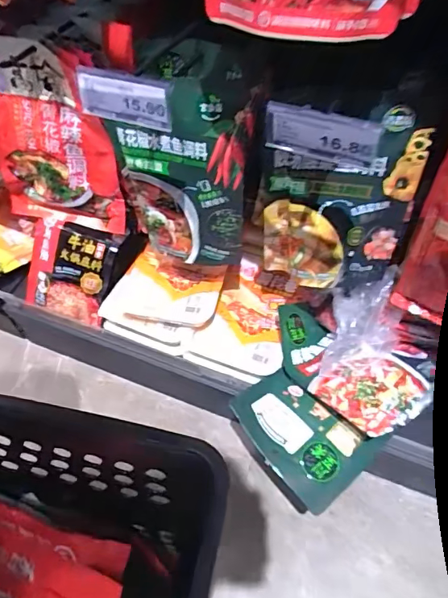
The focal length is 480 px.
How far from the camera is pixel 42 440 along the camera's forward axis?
1.271ft

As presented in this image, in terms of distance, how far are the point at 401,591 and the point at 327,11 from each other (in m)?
0.77

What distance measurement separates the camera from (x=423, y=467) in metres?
0.72

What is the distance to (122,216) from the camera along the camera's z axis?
794mm

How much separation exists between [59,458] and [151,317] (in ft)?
1.16

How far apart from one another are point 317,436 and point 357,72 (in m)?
0.46

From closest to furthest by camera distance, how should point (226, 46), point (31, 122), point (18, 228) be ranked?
1. point (226, 46)
2. point (31, 122)
3. point (18, 228)

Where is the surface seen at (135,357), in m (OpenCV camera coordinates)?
(-0.151, 0.100, 0.817)

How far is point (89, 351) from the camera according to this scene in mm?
890

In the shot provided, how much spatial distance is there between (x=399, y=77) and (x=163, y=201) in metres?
0.32

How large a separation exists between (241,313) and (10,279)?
43.8 cm

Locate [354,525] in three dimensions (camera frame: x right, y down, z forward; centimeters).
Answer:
(21.0, 36.5, 76.8)

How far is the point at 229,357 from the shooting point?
730 mm

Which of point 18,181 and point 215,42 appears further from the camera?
point 18,181

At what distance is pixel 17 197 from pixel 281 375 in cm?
52.0

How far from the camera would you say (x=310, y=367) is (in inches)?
28.61

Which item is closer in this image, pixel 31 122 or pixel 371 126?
pixel 371 126

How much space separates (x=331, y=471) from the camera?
636 millimetres

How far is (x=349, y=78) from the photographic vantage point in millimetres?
524

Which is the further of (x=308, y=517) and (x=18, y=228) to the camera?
(x=18, y=228)

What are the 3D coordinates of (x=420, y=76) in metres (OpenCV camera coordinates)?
(0.215, -0.243, 0.521)

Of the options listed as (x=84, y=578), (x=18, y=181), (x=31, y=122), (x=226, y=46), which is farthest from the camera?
(x=18, y=181)

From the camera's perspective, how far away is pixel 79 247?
0.79m
